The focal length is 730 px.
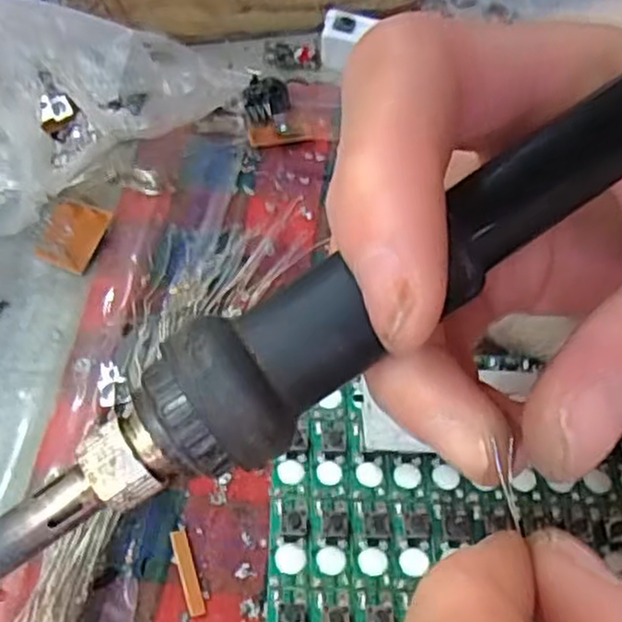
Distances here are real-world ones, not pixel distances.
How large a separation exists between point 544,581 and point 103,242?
180 mm

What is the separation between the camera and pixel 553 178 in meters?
0.111

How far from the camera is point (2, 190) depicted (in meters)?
0.254

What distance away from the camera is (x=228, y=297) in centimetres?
21.0

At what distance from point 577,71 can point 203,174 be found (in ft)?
0.545

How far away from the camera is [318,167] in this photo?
27.1 centimetres

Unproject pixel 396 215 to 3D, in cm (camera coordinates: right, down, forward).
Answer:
(1.1, -1.1, 9.4)

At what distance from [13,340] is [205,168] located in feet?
0.301

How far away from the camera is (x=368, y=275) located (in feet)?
0.310

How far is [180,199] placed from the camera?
0.823ft

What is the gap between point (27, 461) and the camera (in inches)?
7.51

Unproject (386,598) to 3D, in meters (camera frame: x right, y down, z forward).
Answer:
(0.017, 0.064, 0.156)

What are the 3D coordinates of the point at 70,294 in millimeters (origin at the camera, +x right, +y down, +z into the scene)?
(-74, -4, 229)

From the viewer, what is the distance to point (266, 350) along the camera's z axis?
0.103 metres

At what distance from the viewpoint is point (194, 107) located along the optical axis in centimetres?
25.2
